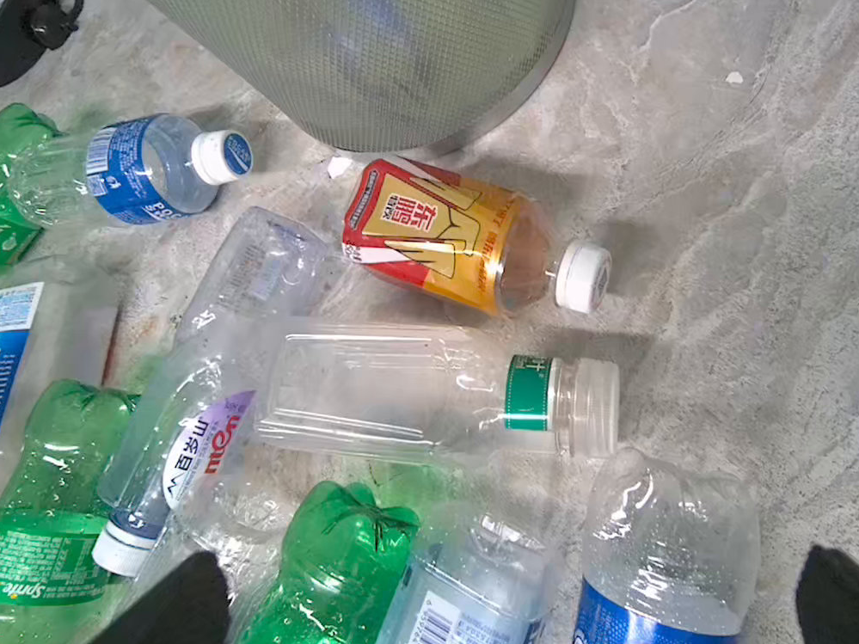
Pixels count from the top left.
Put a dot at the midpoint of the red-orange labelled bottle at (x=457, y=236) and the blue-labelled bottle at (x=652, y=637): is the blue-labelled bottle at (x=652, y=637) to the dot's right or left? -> right
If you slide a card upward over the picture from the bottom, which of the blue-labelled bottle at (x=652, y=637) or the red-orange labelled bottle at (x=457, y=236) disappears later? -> the red-orange labelled bottle
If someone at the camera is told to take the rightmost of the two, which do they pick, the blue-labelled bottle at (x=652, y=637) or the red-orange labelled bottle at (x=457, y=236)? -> the blue-labelled bottle
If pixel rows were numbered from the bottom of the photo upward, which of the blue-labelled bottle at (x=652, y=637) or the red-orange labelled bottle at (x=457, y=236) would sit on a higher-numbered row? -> the red-orange labelled bottle
